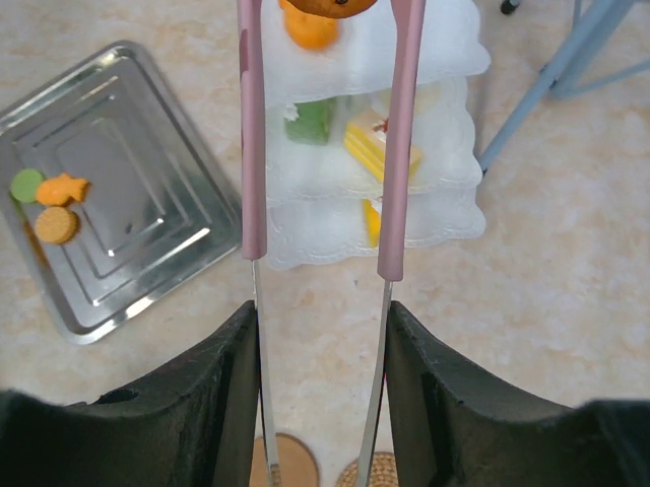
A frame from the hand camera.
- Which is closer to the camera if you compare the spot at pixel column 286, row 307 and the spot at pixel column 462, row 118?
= spot at pixel column 462, row 118
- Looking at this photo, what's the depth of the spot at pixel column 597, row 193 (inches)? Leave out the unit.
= 19.3
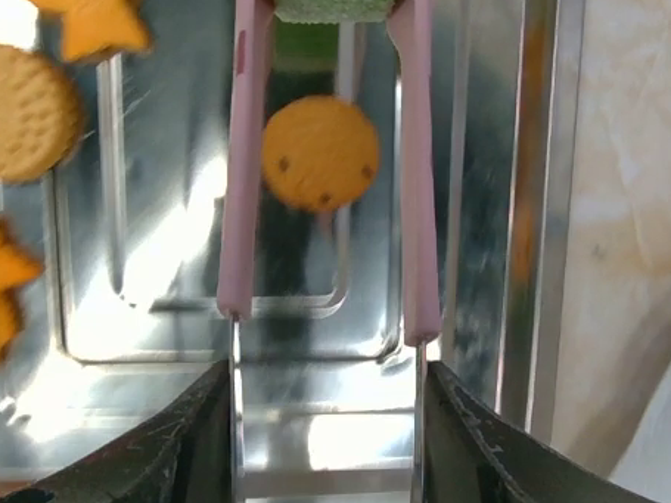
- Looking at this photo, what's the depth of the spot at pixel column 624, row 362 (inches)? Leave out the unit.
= 10.5
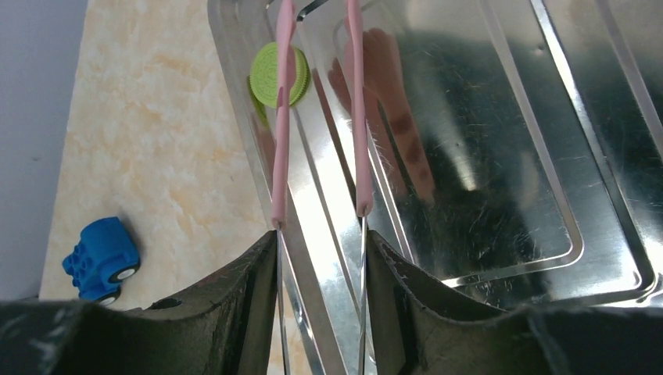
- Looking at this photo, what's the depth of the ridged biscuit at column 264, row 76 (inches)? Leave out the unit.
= 9.5
